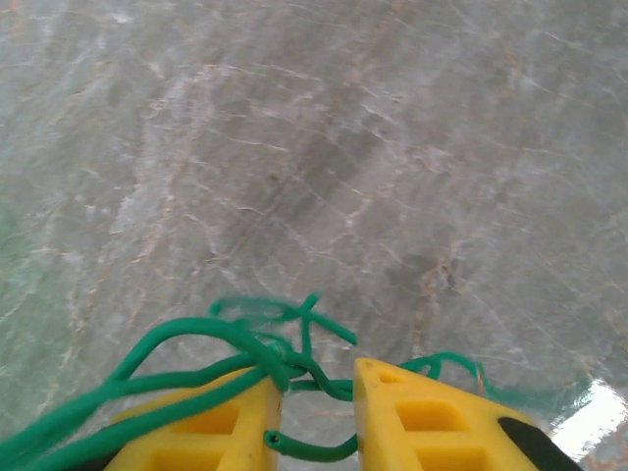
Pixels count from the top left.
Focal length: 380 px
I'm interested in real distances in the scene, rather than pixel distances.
The Euclidean distance from the spot at (198, 400) to the spot at (236, 40) measures 16.9 cm.
Measured from the camera, the closer of the spot at (527, 163) and the spot at (236, 40) is the spot at (527, 163).
The distance from the camera to the spot at (435, 58) comes out to 15.8 cm.
The spot at (424, 115) is at a depth of 15.7 cm.
Looking at the spot at (121, 121) and the spot at (198, 400), the one further back is the spot at (121, 121).
